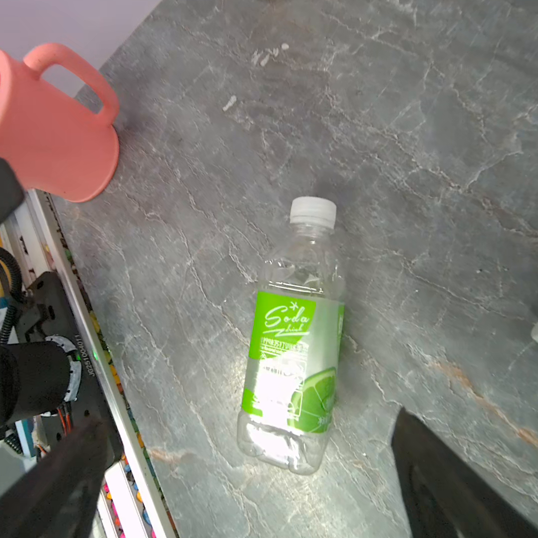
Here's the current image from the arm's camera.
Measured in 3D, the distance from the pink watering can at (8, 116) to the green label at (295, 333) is 0.272 meters.
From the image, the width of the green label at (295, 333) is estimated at 0.055 meters.
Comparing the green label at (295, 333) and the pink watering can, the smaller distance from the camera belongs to the green label.
